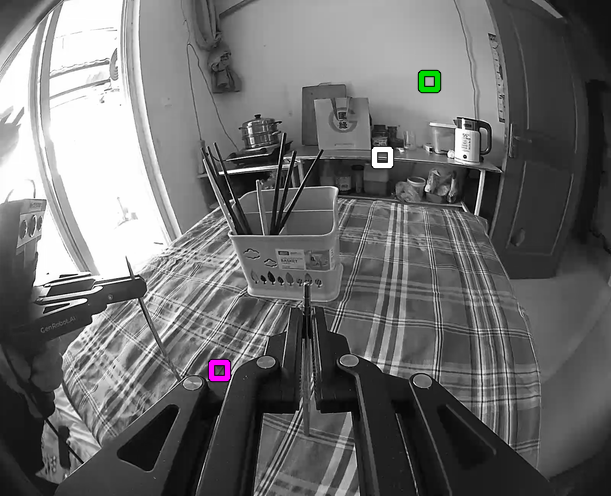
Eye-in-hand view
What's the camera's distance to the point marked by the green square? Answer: 1025 mm.
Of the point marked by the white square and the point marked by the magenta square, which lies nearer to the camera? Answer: The point marked by the magenta square.
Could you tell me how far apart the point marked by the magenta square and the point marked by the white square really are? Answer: 1137 mm.
